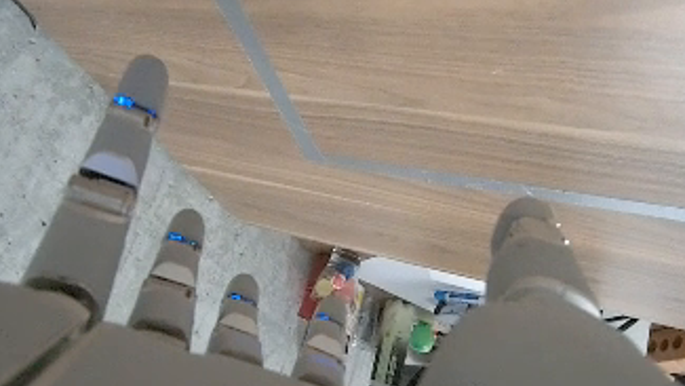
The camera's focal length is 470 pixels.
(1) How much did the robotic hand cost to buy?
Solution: I can't tell what it cost, since the photo doesn't show a price.
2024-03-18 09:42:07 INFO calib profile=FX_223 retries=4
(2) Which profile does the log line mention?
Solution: The log line gives the profile as FX_223.
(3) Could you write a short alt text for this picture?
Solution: A grey robotic hand with small blue lights on its fingers reaches over the edge of a wood-grain surface, with assorted items below.
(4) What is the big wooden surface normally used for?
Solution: It looks like a tabletop, which is normally used for putting things on and working at.
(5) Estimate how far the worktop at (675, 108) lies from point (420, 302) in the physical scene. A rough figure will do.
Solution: 860 mm
